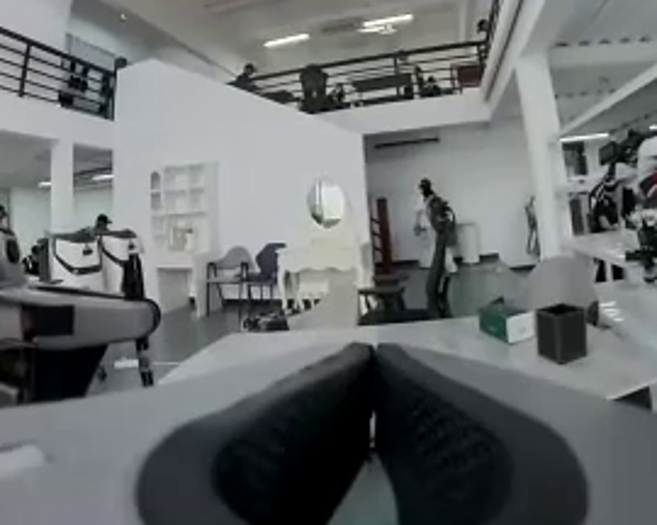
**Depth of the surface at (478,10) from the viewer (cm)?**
580.0 cm

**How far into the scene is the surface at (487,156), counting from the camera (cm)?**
575.0 cm

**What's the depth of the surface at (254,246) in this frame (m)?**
4.844 m

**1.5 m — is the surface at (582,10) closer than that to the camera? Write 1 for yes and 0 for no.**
0

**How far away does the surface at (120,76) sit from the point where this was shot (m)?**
5.259 m

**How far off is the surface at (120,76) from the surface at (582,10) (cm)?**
659.9 cm

